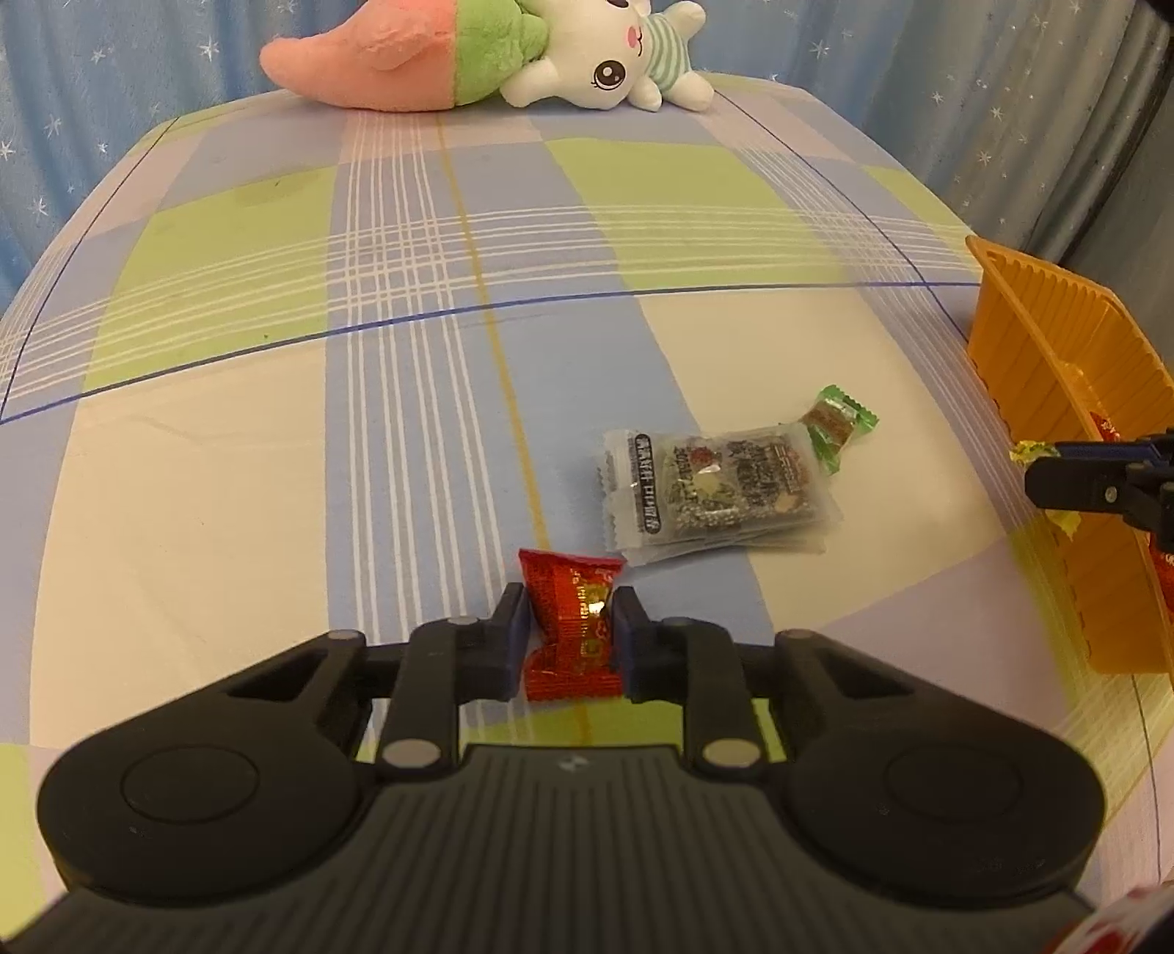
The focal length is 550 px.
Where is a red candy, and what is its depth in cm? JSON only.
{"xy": [574, 630], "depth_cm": 14.3}
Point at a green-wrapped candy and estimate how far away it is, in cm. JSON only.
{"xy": [837, 425], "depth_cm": 21.0}
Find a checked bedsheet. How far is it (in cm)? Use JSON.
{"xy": [219, 456], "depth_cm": 19.0}
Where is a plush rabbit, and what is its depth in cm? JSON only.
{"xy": [616, 58], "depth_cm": 34.3}
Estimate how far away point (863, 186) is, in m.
0.376
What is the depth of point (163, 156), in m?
0.340
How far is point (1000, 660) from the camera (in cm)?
17.0
